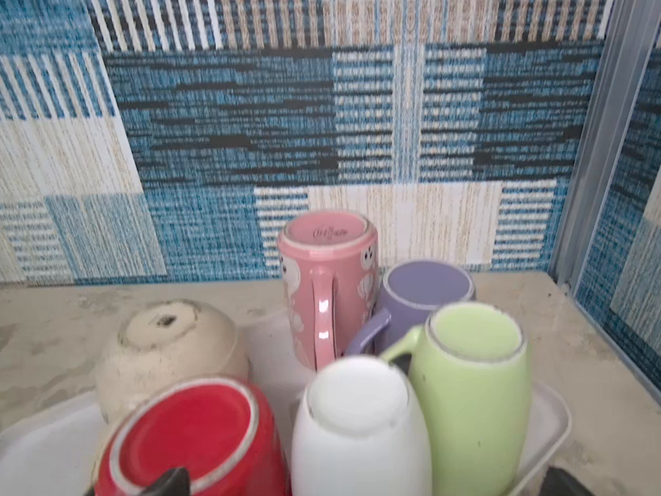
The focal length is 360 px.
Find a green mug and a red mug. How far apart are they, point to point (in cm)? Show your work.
Green mug: at (470, 376), depth ~ 19.3 cm
Red mug: at (203, 428), depth ~ 18.5 cm
Offset in the image plane ~ 14.1 cm
Depth offset = 19.3 - 18.5 = 0.8 cm
Distance = sqrt(offset in the image plane**2 + depth offset**2) = sqrt(14.1**2 + 0.8**2) = 14.1 cm
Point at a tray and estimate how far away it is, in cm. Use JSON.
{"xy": [26, 474], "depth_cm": 25.4}
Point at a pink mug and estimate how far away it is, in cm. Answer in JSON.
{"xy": [327, 241], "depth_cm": 28.7}
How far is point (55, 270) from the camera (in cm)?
50.3
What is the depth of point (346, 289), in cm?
28.8
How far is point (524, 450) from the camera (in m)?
0.27
